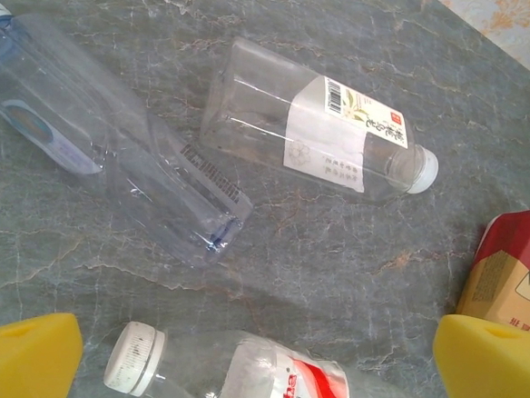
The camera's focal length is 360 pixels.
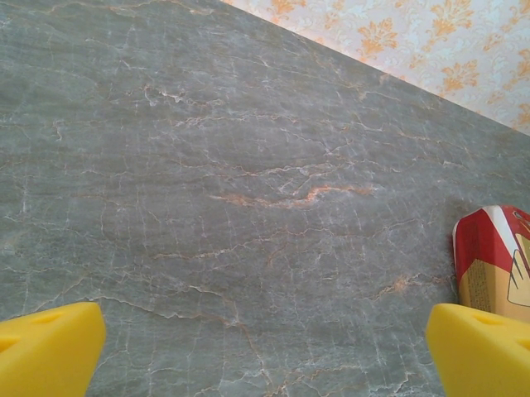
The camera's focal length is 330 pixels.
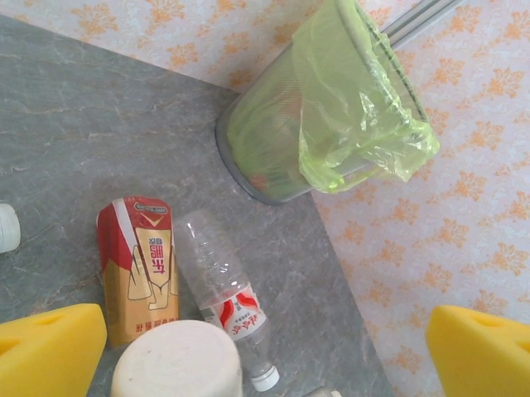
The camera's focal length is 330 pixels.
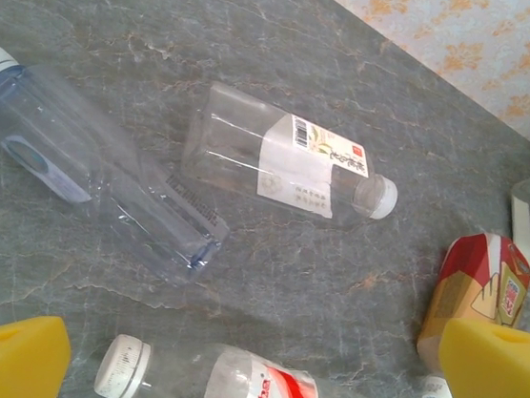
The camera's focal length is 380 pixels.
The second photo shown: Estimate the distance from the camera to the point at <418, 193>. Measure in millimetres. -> Its depth is about 366 mm.
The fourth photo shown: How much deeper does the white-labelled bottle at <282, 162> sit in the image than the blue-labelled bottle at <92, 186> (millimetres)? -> The white-labelled bottle at <282, 162> is farther by 82 mm.
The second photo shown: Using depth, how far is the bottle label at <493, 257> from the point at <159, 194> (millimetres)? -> Estimated: 285 mm.
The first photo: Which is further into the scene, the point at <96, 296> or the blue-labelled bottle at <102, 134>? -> The more distant is the point at <96, 296>.
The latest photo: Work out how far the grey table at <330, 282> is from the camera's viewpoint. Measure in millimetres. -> Looks like 331 mm.
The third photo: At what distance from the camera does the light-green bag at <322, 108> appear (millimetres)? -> I'd estimate 425 mm.
